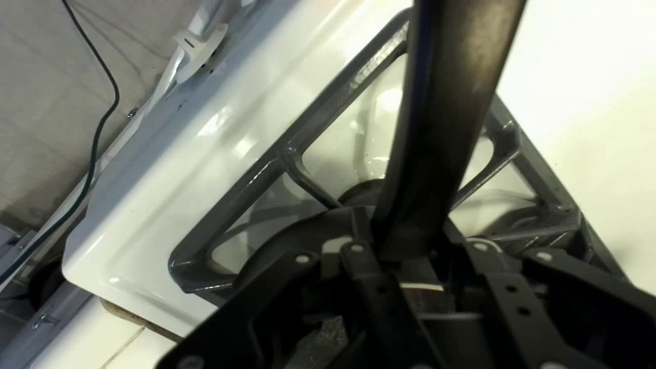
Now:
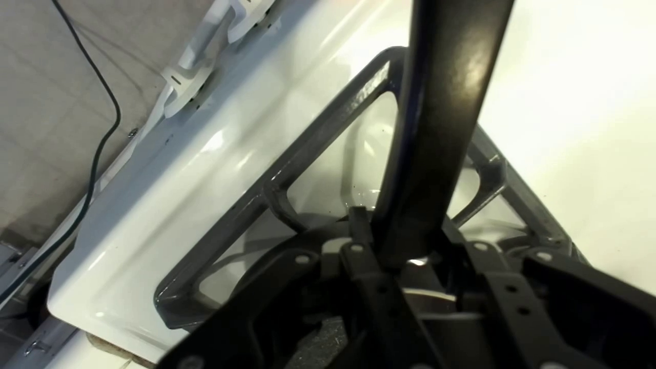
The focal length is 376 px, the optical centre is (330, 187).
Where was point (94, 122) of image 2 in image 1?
[91, 103]
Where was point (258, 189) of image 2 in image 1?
[273, 153]
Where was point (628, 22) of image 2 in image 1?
out of view
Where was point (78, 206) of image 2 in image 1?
[77, 188]
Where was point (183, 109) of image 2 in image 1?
[195, 75]
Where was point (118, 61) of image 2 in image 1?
[115, 41]
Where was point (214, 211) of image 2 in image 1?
[229, 176]
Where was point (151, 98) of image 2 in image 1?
[150, 79]
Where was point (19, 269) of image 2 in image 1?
[19, 250]
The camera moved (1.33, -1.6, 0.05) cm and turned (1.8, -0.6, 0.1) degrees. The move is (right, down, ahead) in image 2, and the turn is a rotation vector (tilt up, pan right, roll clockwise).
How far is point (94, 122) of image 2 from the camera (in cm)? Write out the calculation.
In image 1: (91, 103)
Lens distortion: small
Corrected for the turn = (91, 103) rotated by (-1.8, 0.6, -0.1) degrees = (98, 116)
Parallax in y = 116 - 122 = -6 px, too small to triangulate
Estimated depth ≈ 111.0 cm
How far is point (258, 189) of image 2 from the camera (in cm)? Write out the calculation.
In image 1: (273, 153)
Lens distortion: small
Corrected for the turn = (273, 153) rotated by (-1.8, 0.6, -0.1) degrees = (277, 165)
Parallax in y = 165 - 189 = -24 px
Pixels from centre = 165 - 187 = -22 px
Depth = (focal length * move down - pixels from centre * move ahead) / parallax = (376 * (-1.6) - (-22) * 0.05) / (-24) = (-601.6 - (-1.1)) / (-24) = -600.5 / (-24) = 25.0 cm
